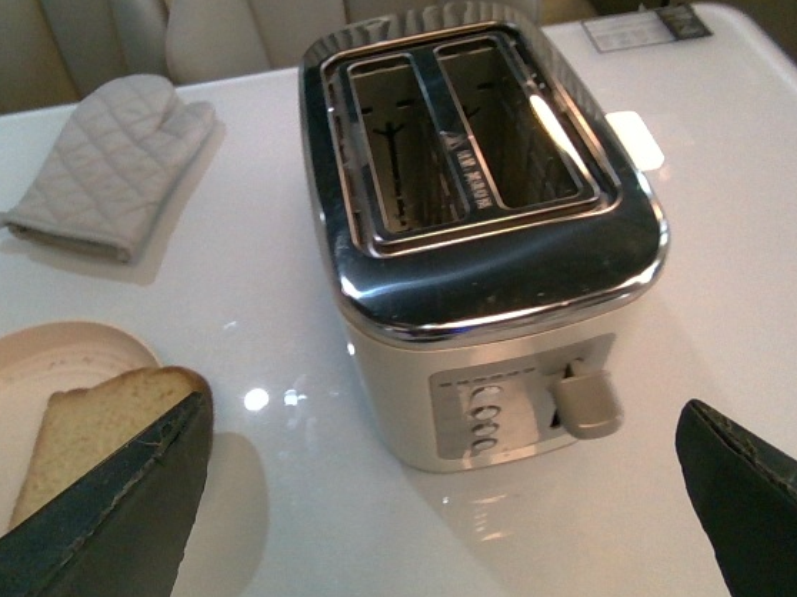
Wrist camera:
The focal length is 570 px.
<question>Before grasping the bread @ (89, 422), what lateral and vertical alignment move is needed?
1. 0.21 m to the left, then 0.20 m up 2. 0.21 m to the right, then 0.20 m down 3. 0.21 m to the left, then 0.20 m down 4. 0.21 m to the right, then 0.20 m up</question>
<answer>3. 0.21 m to the left, then 0.20 m down</answer>
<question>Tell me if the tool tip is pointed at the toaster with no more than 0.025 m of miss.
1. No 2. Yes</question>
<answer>1. No</answer>
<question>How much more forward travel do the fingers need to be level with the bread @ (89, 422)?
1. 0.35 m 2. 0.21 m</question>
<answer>2. 0.21 m</answer>
